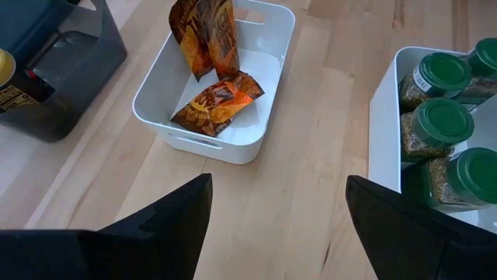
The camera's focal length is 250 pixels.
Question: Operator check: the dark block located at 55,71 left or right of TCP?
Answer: left

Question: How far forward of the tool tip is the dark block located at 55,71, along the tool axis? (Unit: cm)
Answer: 28.7 cm

